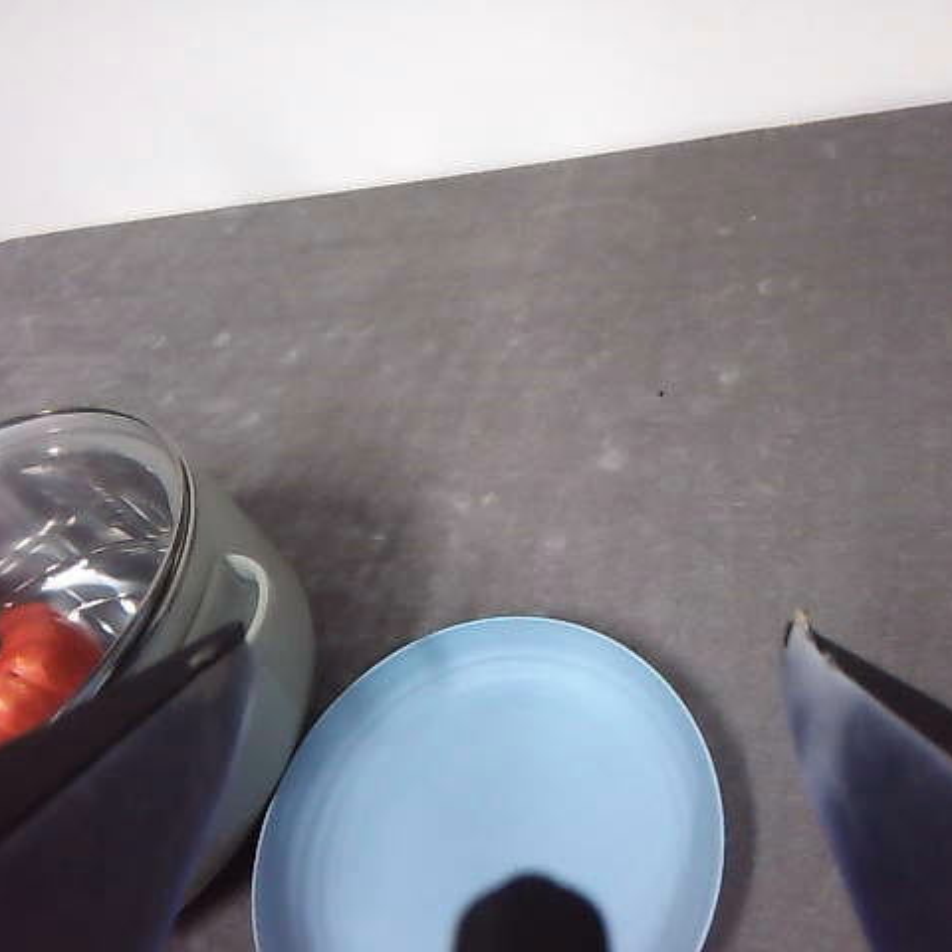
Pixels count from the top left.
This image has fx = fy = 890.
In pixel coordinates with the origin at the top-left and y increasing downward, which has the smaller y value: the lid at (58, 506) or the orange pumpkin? the lid
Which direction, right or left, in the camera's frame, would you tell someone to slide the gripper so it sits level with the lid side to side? left
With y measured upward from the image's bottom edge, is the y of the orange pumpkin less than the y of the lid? yes
